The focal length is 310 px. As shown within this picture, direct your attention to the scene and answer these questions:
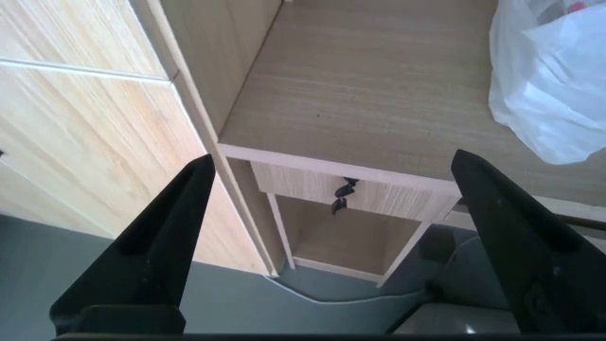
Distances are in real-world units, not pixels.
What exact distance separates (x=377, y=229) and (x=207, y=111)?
682 millimetres

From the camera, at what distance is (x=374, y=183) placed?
1.299ft

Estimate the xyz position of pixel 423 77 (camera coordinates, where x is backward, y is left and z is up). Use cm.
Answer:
(-42.2, -16.9, 13.5)

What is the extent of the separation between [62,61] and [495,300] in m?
1.09

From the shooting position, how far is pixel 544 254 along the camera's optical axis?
0.08 m

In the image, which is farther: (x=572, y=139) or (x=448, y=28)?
(x=448, y=28)

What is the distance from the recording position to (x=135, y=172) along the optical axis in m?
0.46

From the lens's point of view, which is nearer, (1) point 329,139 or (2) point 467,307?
(1) point 329,139

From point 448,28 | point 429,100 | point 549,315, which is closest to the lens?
point 549,315

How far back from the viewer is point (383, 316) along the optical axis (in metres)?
0.88

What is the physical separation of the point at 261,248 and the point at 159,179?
1.022 ft

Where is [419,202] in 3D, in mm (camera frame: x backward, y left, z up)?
(-417, -161, -36)

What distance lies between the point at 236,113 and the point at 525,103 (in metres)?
0.33

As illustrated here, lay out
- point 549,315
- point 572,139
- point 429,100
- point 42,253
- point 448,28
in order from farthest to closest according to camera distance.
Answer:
point 42,253, point 448,28, point 429,100, point 572,139, point 549,315

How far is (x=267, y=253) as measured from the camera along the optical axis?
74.0cm

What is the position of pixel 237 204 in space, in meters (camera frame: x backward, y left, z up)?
(-0.497, 0.102, -0.045)

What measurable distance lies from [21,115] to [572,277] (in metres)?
0.53

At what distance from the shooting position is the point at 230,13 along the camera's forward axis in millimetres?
353

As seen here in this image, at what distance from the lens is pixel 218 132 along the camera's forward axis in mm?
372

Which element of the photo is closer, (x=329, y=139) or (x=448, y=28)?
(x=329, y=139)

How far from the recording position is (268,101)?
1.334 ft

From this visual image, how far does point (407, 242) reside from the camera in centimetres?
59.3

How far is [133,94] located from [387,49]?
1.125 ft
